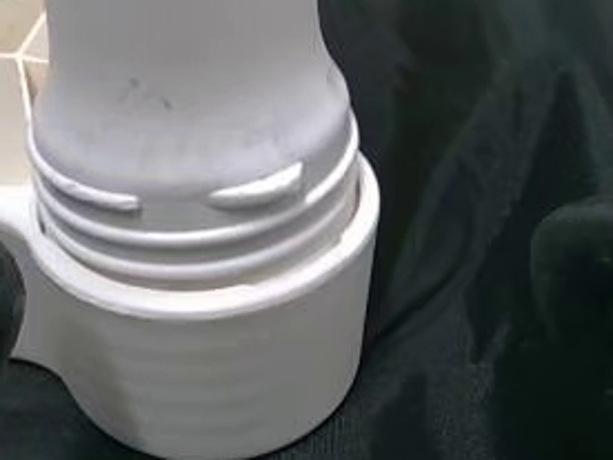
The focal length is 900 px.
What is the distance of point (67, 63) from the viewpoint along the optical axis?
4.37 inches

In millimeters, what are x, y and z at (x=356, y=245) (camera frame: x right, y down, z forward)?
(7, 2, 127)

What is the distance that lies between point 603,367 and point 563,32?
0.178 meters

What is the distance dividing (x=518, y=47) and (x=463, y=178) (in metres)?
0.070

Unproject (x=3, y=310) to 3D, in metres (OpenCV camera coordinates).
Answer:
(-0.032, 0.008, 0.093)

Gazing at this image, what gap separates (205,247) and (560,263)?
0.138 feet

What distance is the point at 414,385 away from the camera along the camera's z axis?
150mm

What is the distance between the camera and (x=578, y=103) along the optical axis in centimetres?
22.0

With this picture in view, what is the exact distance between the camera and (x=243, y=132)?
11.0cm

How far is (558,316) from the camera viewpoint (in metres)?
0.102

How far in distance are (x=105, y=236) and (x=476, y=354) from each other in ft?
0.230

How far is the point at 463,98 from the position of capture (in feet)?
0.725

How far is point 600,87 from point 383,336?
105 millimetres

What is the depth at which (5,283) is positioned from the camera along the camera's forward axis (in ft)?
0.308

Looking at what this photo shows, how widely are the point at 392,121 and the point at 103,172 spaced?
0.115 m

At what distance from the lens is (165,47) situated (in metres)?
0.104

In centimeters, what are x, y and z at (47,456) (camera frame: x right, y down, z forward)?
(-3.9, 3.4, 13.5)

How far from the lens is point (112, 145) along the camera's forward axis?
110mm
